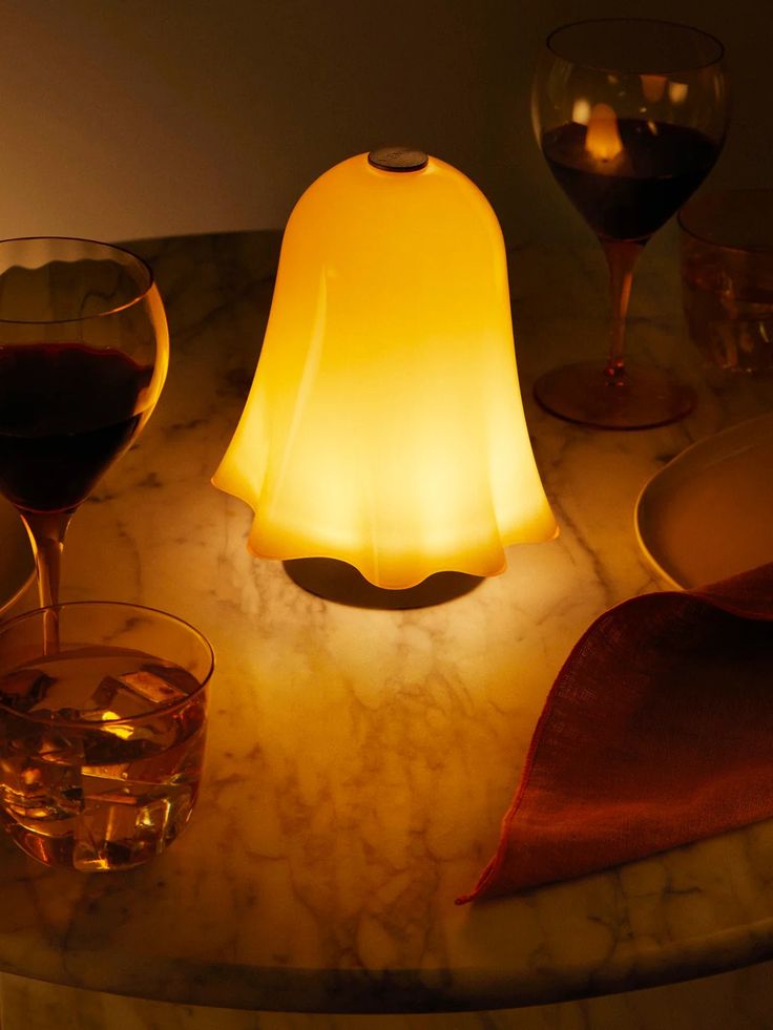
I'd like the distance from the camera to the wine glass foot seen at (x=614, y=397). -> 127.5cm
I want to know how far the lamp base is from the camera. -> 110.0cm
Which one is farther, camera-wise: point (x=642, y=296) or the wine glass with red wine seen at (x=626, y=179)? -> point (x=642, y=296)
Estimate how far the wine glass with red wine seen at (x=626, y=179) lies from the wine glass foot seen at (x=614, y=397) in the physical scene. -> 13.6cm
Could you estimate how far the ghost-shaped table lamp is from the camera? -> 106.0cm
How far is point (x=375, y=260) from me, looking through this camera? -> 104.7cm
